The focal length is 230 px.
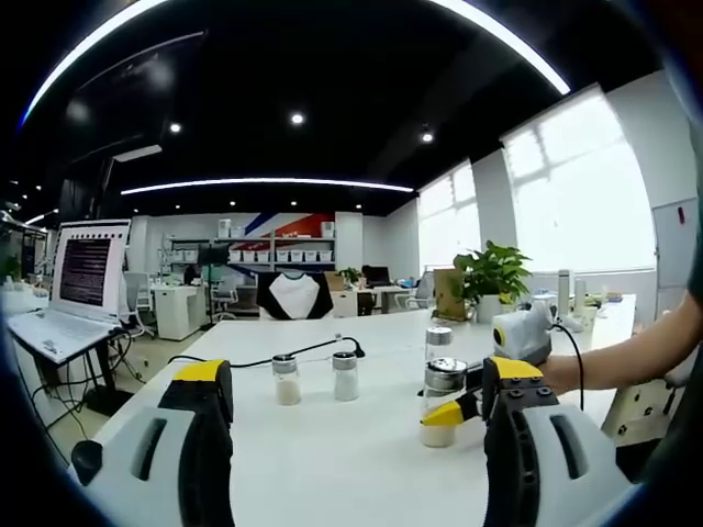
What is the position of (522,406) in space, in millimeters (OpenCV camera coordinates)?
(59, 52, 55)

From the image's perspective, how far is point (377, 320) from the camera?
113.6 centimetres

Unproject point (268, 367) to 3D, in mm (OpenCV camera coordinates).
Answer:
(-229, 268, 505)

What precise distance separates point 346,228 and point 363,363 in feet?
16.273

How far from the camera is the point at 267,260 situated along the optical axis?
4.824 metres

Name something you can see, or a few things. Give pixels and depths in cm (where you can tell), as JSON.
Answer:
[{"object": "table", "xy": [352, 450], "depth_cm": 22.7}, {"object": "black cable", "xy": [253, 363]}]

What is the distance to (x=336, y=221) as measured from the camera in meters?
5.361

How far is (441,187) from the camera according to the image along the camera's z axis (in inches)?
148.29

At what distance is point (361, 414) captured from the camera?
0.321 m

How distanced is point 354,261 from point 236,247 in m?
2.779

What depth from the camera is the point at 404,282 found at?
364.5cm

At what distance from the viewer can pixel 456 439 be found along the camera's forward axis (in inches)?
8.83

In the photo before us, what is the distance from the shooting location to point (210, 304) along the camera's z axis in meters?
3.167

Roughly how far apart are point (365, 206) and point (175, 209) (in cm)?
495.8

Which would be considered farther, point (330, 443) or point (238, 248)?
point (238, 248)

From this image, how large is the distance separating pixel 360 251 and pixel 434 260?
1947 mm

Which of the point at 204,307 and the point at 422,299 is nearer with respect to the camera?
the point at 422,299

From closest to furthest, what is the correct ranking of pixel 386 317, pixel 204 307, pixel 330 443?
pixel 330 443
pixel 386 317
pixel 204 307
